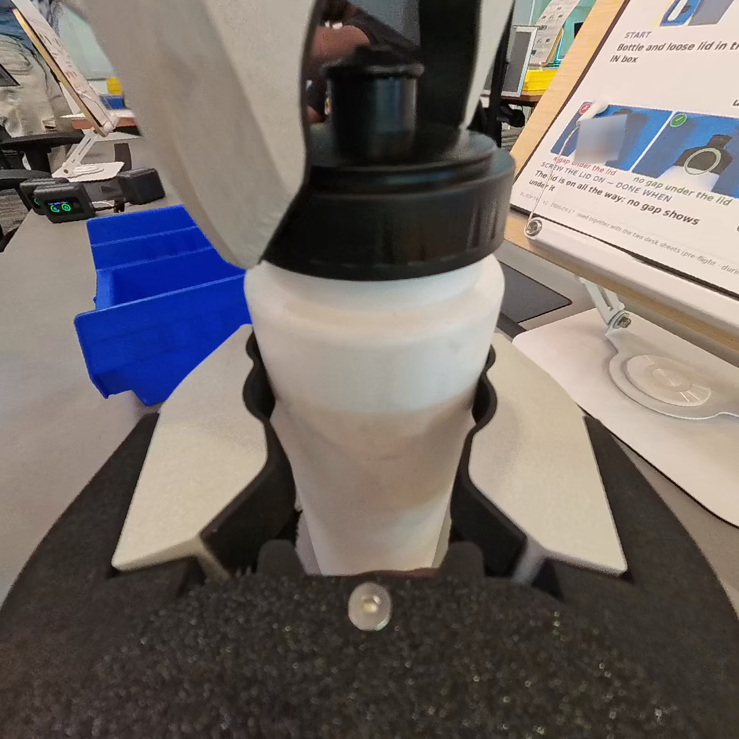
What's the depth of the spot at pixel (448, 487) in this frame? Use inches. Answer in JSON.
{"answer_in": 5.1}
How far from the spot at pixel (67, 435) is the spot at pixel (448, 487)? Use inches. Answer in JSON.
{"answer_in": 12.3}
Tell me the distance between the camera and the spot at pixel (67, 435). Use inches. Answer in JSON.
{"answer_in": 11.3}
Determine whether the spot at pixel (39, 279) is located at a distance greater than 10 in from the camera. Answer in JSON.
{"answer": true}
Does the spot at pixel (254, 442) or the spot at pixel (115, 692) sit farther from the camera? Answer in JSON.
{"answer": "spot at pixel (254, 442)"}
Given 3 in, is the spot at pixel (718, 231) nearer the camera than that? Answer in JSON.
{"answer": false}
